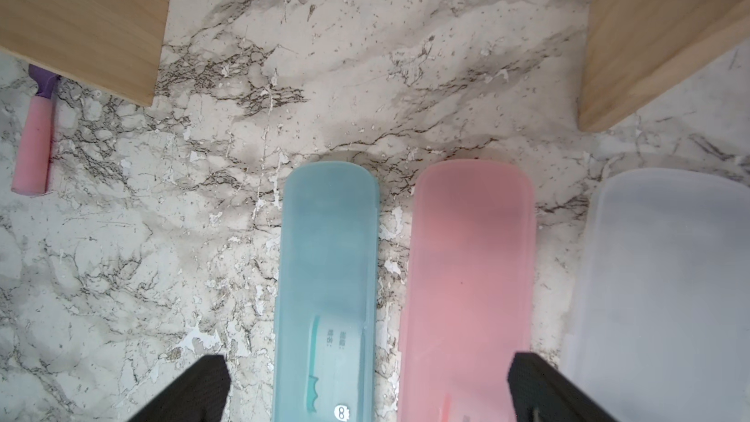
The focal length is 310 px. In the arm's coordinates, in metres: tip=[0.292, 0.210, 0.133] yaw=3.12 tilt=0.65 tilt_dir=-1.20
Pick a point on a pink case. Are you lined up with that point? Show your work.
Pink case: at (464, 323)
Spot straight below the gripper: (410, 302)
Gap right in the image ≈ 0.035 m
Gap up in the image ≈ -0.008 m
Image right, in the arm's axes = (cos(yaw), sin(yaw)) = (cos(3.12), sin(3.12)) = (-1.000, 0.022)
Image up, in the arm's axes = (-sin(yaw), cos(yaw)) = (-0.022, -1.000)
Move = gap right · image right + gap up · image up = 0.035 · (-1.000, 0.022) + (-0.008) · (-0.022, -1.000) = (-0.035, 0.009) m
Target = tip + move = (0.292, 0.210) + (-0.035, 0.009) = (0.257, 0.219) m
Distance to move = √((-0.035)² + 0.009²) = 0.036 m
Lined up (within 0.02 m)? 0.036 ≥ 0.02, so no
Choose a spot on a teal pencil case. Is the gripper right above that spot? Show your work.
Teal pencil case: at (325, 302)
Spot straight below the gripper: (410, 302)
Gap right in the image ≈ -0.059 m
Gap up in the image ≈ -0.001 m
Image right, in the arm's axes = (cos(yaw), sin(yaw)) = (cos(3.12), sin(3.12)) = (-1.000, 0.022)
Image up, in the arm's axes = (-sin(yaw), cos(yaw)) = (-0.022, -1.000)
Move = gap right · image right + gap up · image up = -0.059 · (-1.000, 0.022) + (-0.001) · (-0.022, -1.000) = (0.059, 0.000) m
Target = tip + move = (0.292, 0.210) + (0.059, 0.000) = (0.351, 0.210) m
Distance to move = √(0.059² + 0.000²) = 0.059 m
Lined up (within 0.02 m)? 0.059 ≥ 0.02, so no
